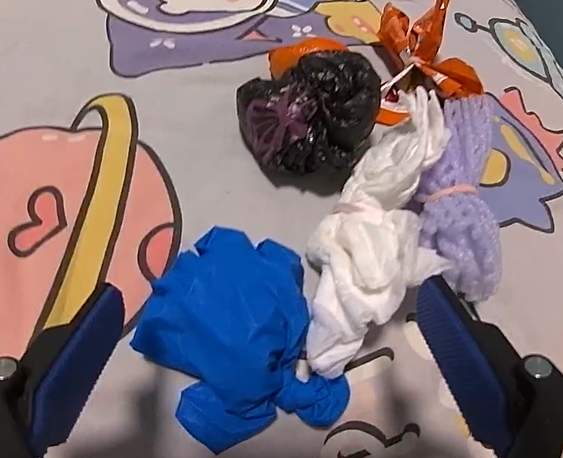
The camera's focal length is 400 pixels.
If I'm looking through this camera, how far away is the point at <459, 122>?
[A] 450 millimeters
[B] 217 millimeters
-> B
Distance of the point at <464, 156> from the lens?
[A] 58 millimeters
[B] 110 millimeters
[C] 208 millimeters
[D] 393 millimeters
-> C
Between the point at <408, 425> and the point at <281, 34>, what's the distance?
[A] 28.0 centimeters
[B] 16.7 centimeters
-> A
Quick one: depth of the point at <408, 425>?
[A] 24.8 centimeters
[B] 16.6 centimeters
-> B
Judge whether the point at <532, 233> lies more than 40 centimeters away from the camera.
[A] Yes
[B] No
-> B
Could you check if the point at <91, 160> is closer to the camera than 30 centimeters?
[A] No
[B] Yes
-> B
